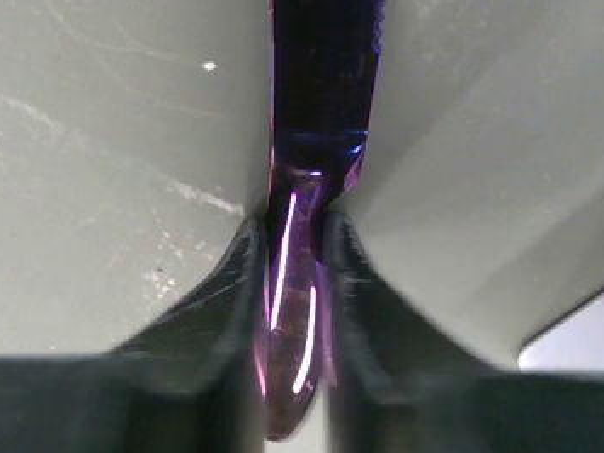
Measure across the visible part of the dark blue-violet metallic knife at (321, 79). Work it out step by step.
Real size ≈ 1.8 cm
Edge pixels: (272, 78), (372, 82)
Size in pixels = √((372 − 272)² + (82 − 78)²) = 100 px
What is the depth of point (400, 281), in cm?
16.2
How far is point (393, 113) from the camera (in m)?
0.131
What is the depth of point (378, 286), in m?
0.100
